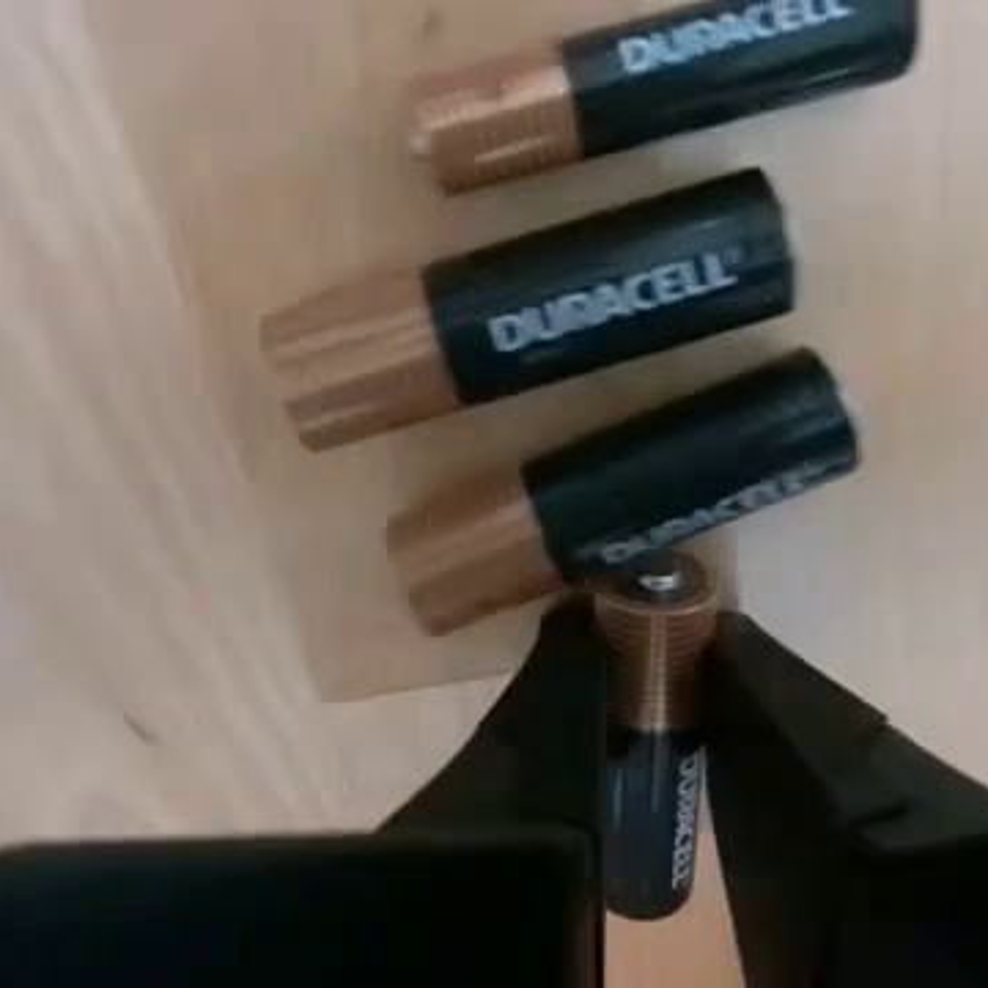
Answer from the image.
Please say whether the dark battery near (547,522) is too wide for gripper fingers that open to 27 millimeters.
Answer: No
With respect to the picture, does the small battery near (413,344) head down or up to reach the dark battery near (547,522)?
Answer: down
